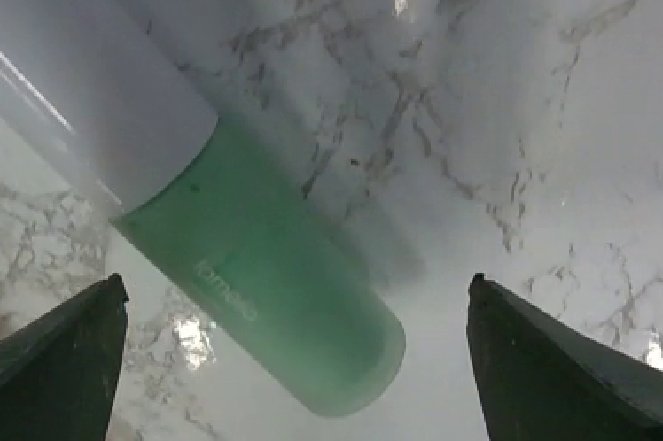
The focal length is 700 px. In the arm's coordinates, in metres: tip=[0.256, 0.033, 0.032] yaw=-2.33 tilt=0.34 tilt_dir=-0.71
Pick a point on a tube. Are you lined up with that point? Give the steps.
Tube: at (220, 263)
Where the gripper would land: (294, 298)
Error right in the picture ≈ -0.015 m
Error up in the picture ≈ 0.013 m
Picture right, in the arm's axes = (cos(yaw), sin(yaw)) = (cos(-2.33), sin(-2.33)) = (-0.688, -0.725)
Picture up, in the arm's axes = (-sin(yaw), cos(yaw)) = (0.725, -0.688)
Move = error right * picture right + error up * picture up = -0.015 * (-0.688, -0.725) + 0.013 * (0.725, -0.688) = (0.020, 0.002) m
New position = tip + move = (0.256, 0.033) + (0.020, 0.002) = (0.276, 0.035) m
Length of the move = sqrt(0.020^2 + 0.002^2) = 0.02010 m
Lined up (within 0.02 m)? 0.02010 >= 0.02, so no
